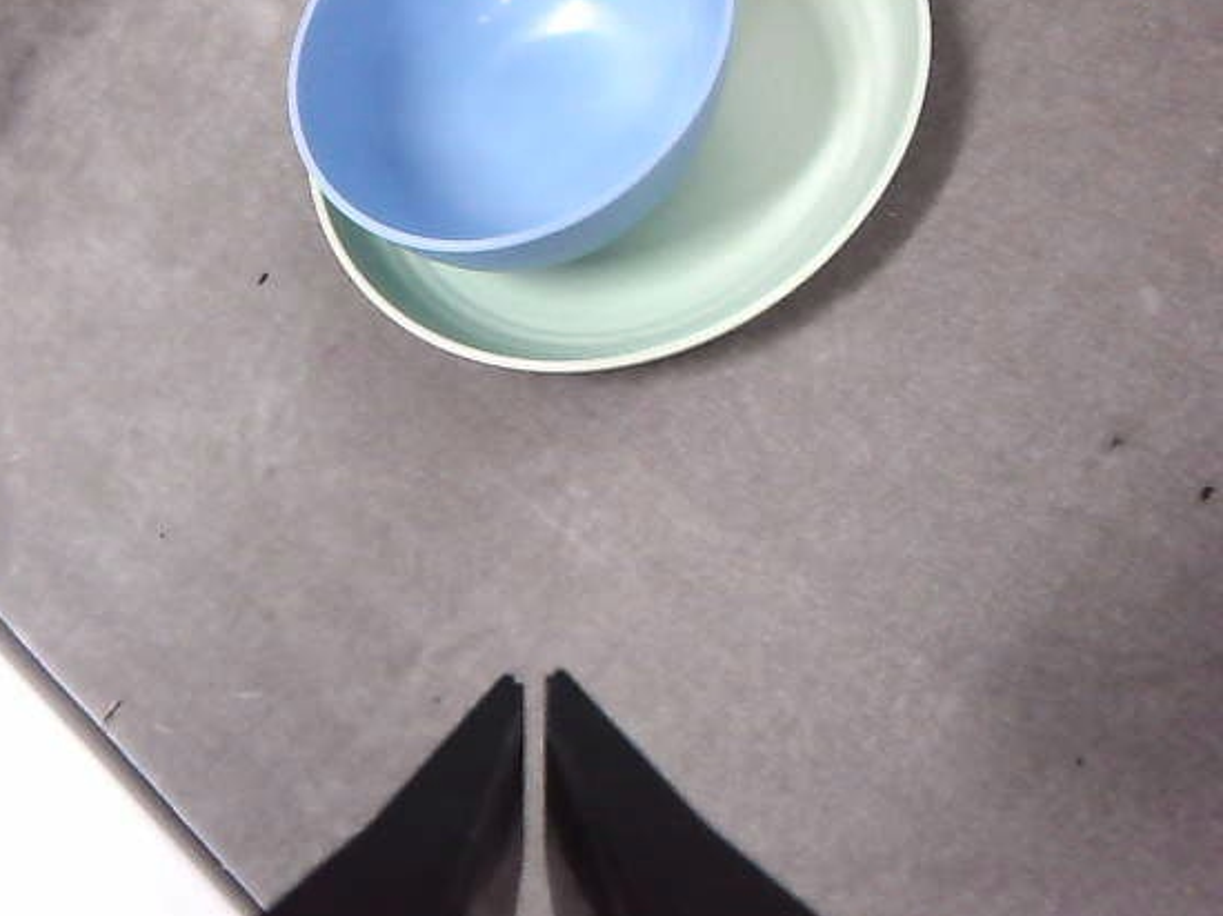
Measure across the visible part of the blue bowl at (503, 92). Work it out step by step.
Actual span ~ 12.9 cm
Opposite edges: (290, 102), (712, 102)
Span in the image = 712 - 290 = 422 px
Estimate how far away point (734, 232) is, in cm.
31.7
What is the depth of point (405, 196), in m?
0.328
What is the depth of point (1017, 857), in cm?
25.2
